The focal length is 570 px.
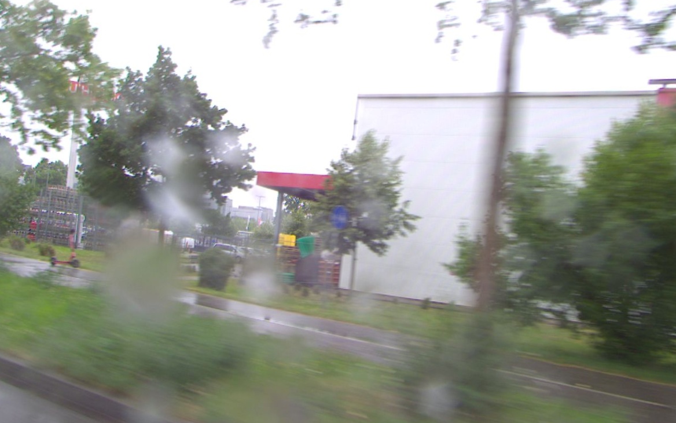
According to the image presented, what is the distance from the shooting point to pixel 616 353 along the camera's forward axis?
36.5 ft

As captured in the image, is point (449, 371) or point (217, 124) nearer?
point (449, 371)

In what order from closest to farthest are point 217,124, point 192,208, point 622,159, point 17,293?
point 17,293, point 622,159, point 192,208, point 217,124

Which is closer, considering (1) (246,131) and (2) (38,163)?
(2) (38,163)

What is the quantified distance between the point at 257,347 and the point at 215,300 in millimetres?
7107

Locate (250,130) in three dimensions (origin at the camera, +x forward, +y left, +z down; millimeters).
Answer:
(29289, 4466, -3914)

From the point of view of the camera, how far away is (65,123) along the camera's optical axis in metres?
15.3

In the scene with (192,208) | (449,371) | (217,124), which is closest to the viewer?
(449,371)

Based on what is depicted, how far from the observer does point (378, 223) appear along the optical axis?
20.9m

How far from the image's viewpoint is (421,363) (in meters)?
4.97

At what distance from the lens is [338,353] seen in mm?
8109

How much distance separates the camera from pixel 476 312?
17.5ft

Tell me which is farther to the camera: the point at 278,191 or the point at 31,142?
the point at 278,191

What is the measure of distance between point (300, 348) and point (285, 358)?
798 millimetres

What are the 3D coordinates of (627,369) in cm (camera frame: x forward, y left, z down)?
(1023, -523, 276)

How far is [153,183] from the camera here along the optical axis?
27.8 m

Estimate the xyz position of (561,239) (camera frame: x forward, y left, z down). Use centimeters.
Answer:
(1083, -420, 51)

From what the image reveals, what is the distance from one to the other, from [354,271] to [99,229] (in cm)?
2647

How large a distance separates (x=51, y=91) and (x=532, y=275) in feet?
42.4

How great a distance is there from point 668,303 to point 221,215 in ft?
240

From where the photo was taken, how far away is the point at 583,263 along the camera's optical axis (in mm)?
10788

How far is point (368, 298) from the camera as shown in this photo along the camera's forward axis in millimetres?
24833

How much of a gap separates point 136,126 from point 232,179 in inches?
194
